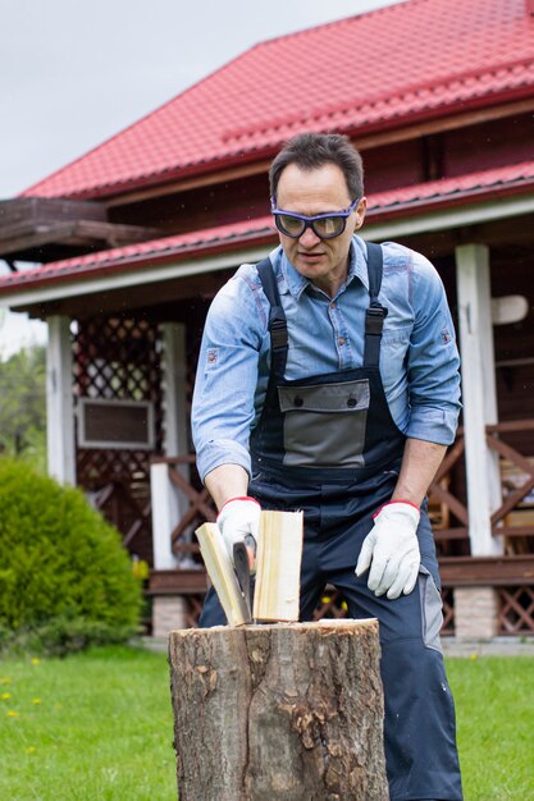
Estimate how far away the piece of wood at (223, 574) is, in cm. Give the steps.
Edges: (203, 523), (240, 626)
Actual size: about 26.2 cm
Size in the image = sqrt((240 - 203)^2 + (626 - 523)^2) = 109 px
Focal length: about 2140 px
Distance = focal length * actual size / size in the image = 2140 * 26.2 / 109 = 514.4 cm
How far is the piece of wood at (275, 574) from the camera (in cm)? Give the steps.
Edges: (280, 511), (274, 623)
Actual size: about 27.1 cm
Size in the image = sqrt((280 - 274)^2 + (623 - 511)^2) = 112 px
Distance = focal length * actual size / size in the image = 2140 * 27.1 / 112 = 517.8 cm
